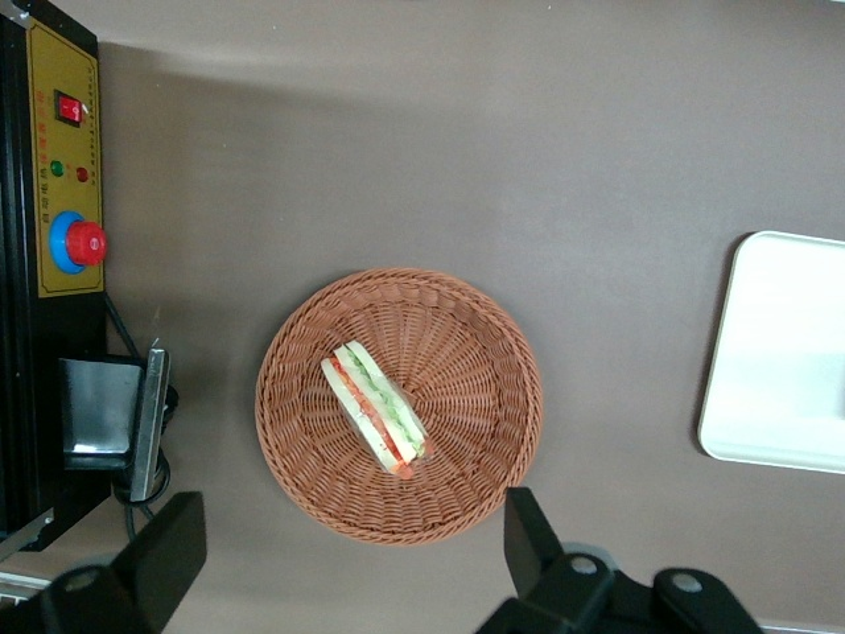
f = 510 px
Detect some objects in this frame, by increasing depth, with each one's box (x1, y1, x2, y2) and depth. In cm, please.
sandwich: [321, 341, 433, 479]; 48.6 cm
brown wicker basket: [256, 268, 543, 544]; 56.1 cm
white tray: [700, 231, 845, 473]; 59.2 cm

